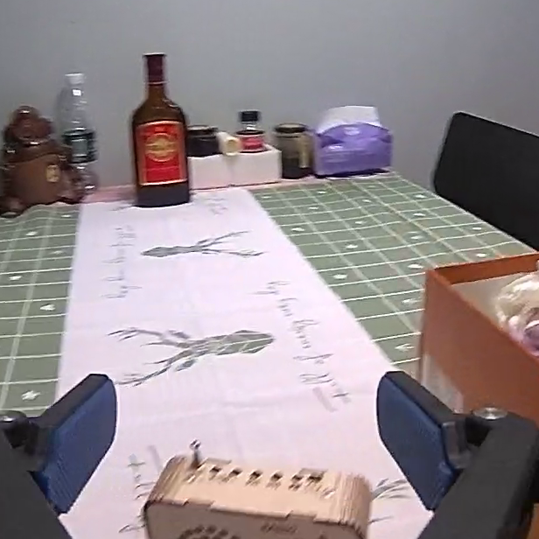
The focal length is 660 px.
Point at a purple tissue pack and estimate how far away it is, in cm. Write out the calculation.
Pixel: (353, 141)
Edges: (315, 142), (391, 138)
Apparent size = √((391 - 315)² + (142 - 138)²) = 76 px
Real size ≈ 14.9 cm
Depth = focal length × real size / apparent size = 660 × 14.9 / 76 = 129.4 cm
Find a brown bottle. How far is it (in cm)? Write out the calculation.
Pixel: (157, 125)
Edges: (131, 131), (185, 128)
Apparent size = √((185 - 131)² + (131 - 128)²) = 54 px
Real size ≈ 8.7 cm
Depth = focal length × real size / apparent size = 660 × 8.7 / 54 = 106.3 cm
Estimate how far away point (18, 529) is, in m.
0.07
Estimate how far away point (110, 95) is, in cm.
117.6
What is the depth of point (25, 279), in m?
0.79
